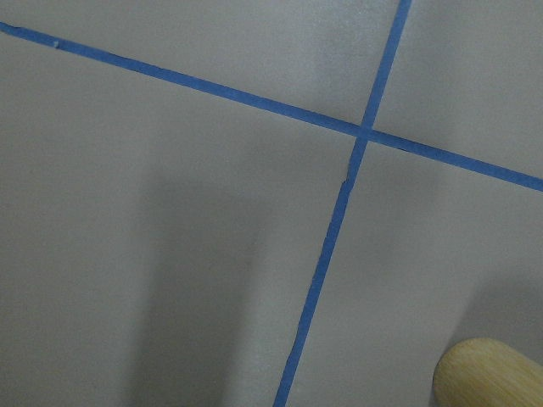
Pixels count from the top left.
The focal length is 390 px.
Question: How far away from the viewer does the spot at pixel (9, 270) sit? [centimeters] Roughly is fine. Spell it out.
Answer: thirty-five centimetres

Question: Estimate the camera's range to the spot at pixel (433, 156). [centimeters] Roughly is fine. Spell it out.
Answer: thirty-four centimetres

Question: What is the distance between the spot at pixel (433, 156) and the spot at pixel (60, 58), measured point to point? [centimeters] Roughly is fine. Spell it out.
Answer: thirty-four centimetres

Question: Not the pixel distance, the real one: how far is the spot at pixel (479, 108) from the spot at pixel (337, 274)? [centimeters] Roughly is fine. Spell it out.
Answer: nineteen centimetres

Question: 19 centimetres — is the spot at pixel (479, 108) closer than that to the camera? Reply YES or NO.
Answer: NO

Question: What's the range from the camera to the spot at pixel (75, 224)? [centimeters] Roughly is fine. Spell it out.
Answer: thirty-five centimetres

